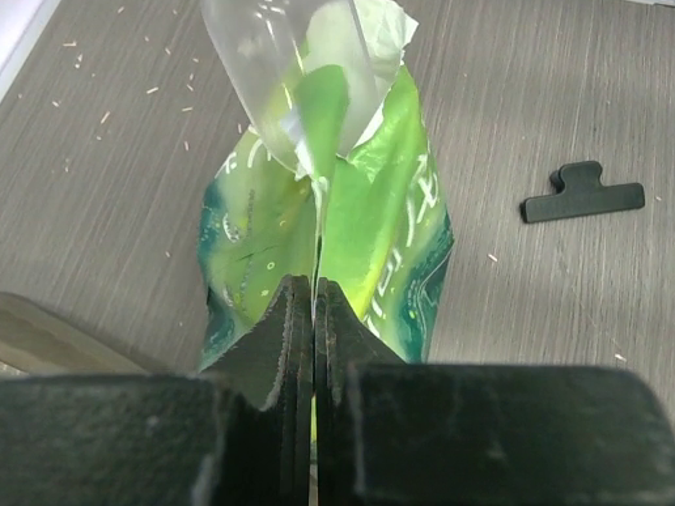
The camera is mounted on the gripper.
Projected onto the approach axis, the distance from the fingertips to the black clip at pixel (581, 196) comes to 0.207 m.
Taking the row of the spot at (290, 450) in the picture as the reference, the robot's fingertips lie above it.
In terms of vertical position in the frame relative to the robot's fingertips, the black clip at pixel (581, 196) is further up.
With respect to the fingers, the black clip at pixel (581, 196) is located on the right.
